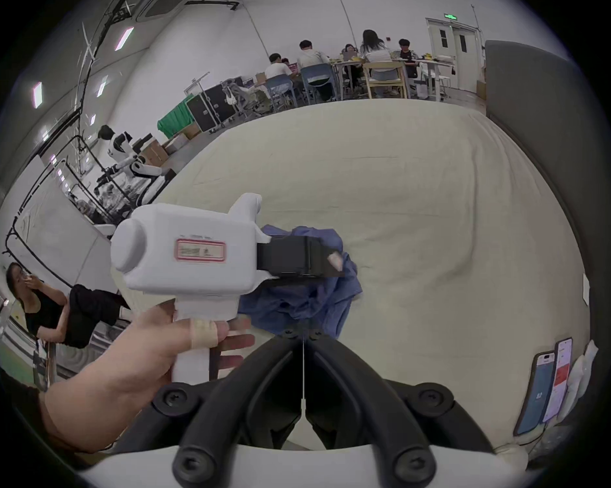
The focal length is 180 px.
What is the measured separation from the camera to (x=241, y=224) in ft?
0.50

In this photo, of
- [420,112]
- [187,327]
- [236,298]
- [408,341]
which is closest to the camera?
[187,327]

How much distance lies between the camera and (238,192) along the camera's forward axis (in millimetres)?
571

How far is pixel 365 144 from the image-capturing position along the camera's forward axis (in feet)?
1.75

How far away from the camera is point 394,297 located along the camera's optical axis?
0.846 feet

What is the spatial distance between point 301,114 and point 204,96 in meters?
4.75

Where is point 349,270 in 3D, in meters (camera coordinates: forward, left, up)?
(0.274, -0.066, -0.041)

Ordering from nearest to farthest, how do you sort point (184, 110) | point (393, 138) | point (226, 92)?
point (393, 138) → point (226, 92) → point (184, 110)

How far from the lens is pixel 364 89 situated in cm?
288.0

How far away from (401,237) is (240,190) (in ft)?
1.64

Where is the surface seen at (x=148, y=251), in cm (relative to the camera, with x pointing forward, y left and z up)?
(10.2, 11.3, -0.5)

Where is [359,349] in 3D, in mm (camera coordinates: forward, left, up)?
(231, -78, -150)

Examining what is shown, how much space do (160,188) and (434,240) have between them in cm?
279.6

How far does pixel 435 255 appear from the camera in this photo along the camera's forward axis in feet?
0.89

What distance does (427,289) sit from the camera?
24.6cm

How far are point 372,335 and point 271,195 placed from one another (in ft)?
1.39

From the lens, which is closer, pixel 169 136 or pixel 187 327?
pixel 187 327

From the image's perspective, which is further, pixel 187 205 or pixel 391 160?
pixel 187 205

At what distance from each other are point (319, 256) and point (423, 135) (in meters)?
0.64

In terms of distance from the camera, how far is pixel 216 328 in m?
0.13

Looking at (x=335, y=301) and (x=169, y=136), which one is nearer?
(x=335, y=301)

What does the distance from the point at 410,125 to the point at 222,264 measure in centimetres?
80.1

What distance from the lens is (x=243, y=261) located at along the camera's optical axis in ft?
0.48
